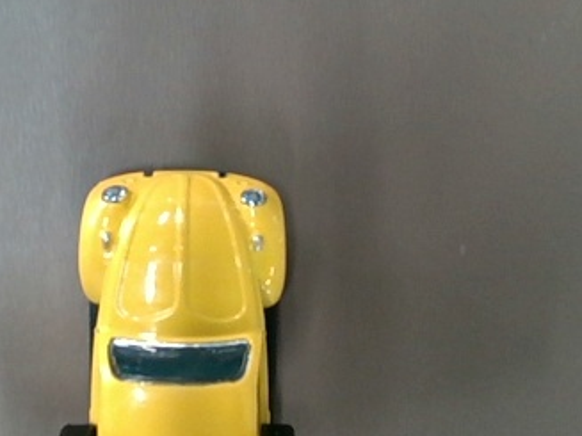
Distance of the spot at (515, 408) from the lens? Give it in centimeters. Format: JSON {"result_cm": 19.2}
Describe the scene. A shiny yellow toy car is seen from above on a plain grey-brown surface. It sits at the lower left, with its rear cut off by the bottom edge of the photo. The rest of the surface is empty.
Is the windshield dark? Yes, the windshield is dark.
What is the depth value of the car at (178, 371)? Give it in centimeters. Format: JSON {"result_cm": 14.1}
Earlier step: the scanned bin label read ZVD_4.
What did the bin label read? ZVD_4
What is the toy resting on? The toy car is on a plain grey-brown surface.
